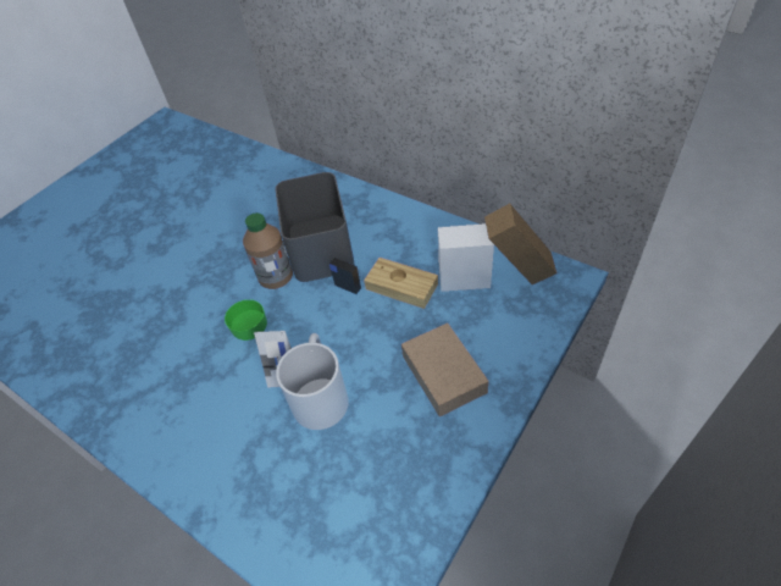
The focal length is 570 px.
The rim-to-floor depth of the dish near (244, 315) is 2.4 cm.
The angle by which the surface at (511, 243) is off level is 90 degrees.
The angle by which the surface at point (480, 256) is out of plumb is 0 degrees.
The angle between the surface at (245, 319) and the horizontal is 1 degree.
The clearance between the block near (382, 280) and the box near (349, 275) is 0.7 cm.
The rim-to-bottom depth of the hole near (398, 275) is 1.7 cm.
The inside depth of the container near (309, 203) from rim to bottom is 9.8 cm.
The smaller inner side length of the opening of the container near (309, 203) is 9.8 cm.
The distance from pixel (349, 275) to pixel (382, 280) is 5.4 cm.
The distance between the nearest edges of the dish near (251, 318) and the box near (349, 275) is 12.0 cm.
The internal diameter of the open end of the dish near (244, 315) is 5.9 cm.
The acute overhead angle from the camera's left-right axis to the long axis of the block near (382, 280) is 26 degrees.
